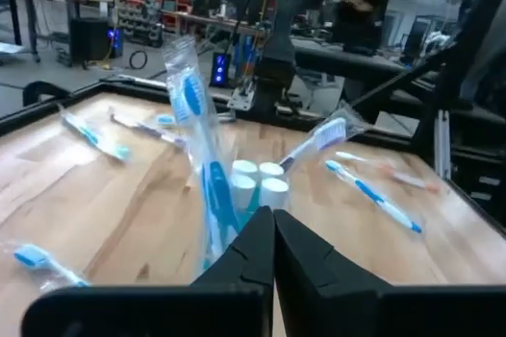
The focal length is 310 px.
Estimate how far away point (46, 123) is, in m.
0.50
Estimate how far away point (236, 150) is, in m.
0.54
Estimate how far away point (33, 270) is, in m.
0.25
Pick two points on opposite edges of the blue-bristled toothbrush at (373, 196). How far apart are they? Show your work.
True size ≈ 17.9 cm
Edge pixels: (327, 161), (421, 232)
Size in pixels = √((421 − 327)² + (232 − 161)²) = 118 px
